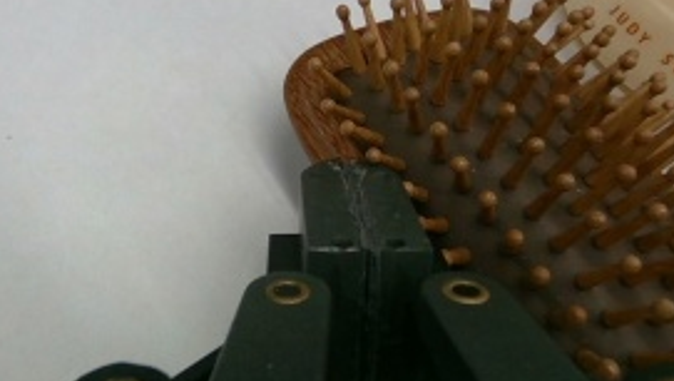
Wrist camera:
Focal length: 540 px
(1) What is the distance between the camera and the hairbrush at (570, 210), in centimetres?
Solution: around 9.7 centimetres
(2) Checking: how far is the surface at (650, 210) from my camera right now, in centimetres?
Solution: around 9.4 centimetres
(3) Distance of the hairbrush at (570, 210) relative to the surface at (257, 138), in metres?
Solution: around 0.074 metres
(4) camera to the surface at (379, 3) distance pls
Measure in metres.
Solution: around 0.173 metres
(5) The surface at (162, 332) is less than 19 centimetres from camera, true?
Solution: yes
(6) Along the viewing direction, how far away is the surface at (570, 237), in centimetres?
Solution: around 9.2 centimetres
